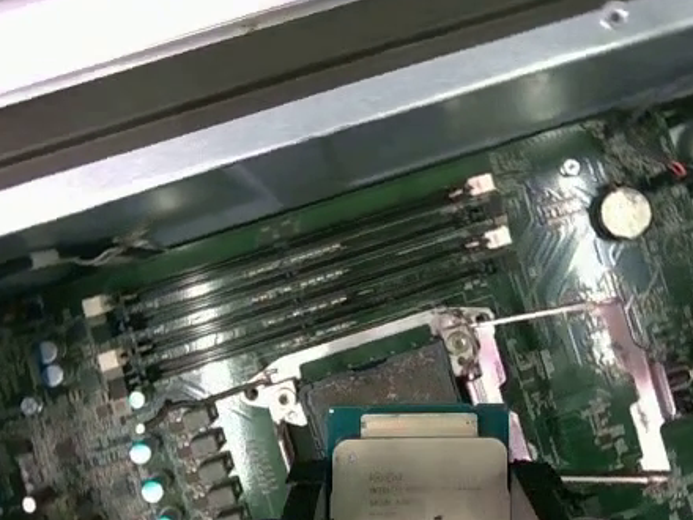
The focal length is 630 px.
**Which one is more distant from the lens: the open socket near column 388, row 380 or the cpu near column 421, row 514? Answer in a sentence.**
Depth comparison of the open socket near column 388, row 380 and the cpu near column 421, row 514: the farther is the open socket.

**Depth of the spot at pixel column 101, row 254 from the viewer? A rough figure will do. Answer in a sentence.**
The depth at the spot at pixel column 101, row 254 is 22 cm.

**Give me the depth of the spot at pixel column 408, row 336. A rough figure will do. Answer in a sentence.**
Looking through the camera, the spot at pixel column 408, row 336 is about 24 cm away.

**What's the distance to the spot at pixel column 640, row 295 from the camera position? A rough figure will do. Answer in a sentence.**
The spot at pixel column 640, row 295 sits 24 cm from the camera.

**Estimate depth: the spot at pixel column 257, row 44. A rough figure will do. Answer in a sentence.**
Relative to the camera, the spot at pixel column 257, row 44 sits at a depth of 10 cm.

